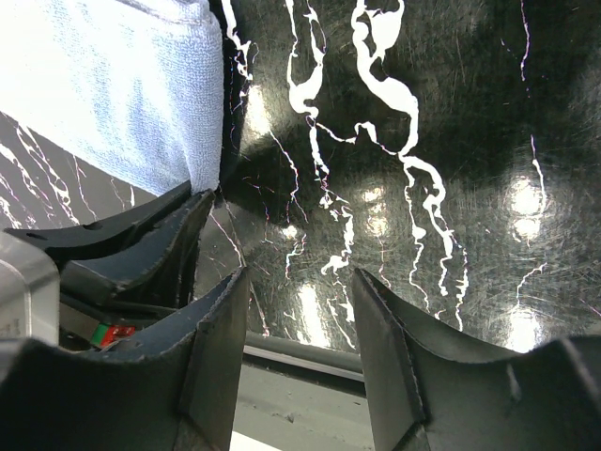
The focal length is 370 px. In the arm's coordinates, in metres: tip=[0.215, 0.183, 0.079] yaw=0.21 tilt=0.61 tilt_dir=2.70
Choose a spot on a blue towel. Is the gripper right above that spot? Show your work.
Blue towel: pixel (115, 80)
Spot straight below the gripper: (363, 209)
Offset right in the image ≈ -0.150 m
Offset up in the image ≈ 0.062 m
Image right, in the arm's axes = (cos(yaw), sin(yaw)) = (cos(0.21), sin(0.21)) = (0.978, 0.208)
Image up, in the arm's axes = (-sin(yaw), cos(yaw)) = (-0.208, 0.978)
Move = offset right × image right + offset up × image up = -0.150 × (0.978, 0.208) + 0.062 × (-0.208, 0.978) = (-0.160, 0.029) m
Target = tip + move = (0.215, 0.183) + (-0.160, 0.029) = (0.055, 0.212) m
Length of the move = √((-0.160)² + 0.029²) = 0.163 m
Lined up (within 0.02 m)? 0.163 ≥ 0.02, so no
